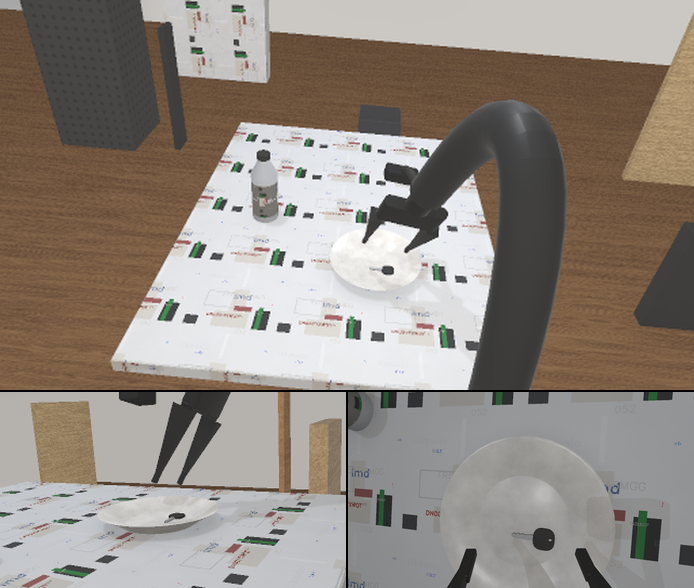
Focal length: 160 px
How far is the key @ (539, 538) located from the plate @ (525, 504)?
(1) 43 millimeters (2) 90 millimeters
(1) 43 millimeters
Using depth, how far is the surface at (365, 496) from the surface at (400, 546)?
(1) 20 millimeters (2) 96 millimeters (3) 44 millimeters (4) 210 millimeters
(2) 96 millimeters
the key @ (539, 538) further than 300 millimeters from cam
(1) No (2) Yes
(1) No
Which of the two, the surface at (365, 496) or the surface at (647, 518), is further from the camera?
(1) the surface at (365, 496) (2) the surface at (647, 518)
(1) the surface at (365, 496)
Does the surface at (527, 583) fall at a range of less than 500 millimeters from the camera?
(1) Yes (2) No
(1) Yes
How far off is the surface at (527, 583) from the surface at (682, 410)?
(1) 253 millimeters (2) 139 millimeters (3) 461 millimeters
(1) 253 millimeters
